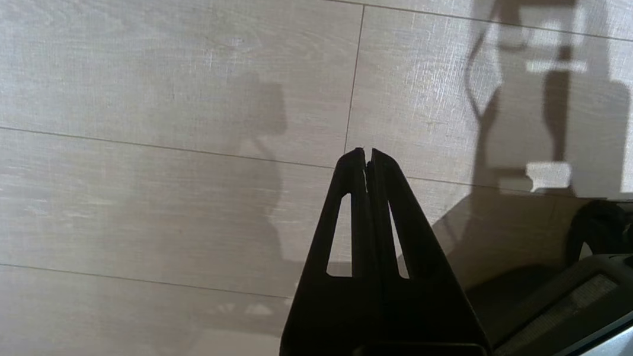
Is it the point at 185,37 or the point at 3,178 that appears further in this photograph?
the point at 3,178

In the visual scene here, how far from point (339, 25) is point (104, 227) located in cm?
41.0

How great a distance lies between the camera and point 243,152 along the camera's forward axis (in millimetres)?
496

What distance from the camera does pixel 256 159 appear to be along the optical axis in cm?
49.7

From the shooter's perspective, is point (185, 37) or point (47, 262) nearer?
point (185, 37)

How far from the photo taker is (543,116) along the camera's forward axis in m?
0.462

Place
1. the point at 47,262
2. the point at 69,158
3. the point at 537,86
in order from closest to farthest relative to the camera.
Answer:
the point at 537,86 → the point at 69,158 → the point at 47,262

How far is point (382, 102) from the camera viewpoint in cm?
46.9

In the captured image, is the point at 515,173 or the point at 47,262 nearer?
the point at 515,173

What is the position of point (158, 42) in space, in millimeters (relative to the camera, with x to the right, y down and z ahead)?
(-187, -161, 464)

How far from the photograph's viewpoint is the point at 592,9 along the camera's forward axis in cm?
42.4

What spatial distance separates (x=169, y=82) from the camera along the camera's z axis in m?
0.477

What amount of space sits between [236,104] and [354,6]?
0.181 metres

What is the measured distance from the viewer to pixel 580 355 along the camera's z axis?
0.272 meters

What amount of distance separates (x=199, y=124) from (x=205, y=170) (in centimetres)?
6.0

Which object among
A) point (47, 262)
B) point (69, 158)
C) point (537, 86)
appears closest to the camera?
point (537, 86)

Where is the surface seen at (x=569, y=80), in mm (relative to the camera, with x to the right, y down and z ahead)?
(305, -117, 448)

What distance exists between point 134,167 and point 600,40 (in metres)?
0.591

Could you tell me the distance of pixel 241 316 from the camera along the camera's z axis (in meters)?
0.563

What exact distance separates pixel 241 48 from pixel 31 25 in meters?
0.250

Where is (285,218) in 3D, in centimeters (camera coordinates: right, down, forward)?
(-4.0, 5.4, 51.8)

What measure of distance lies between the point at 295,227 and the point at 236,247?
0.086 metres

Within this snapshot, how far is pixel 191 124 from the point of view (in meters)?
0.490
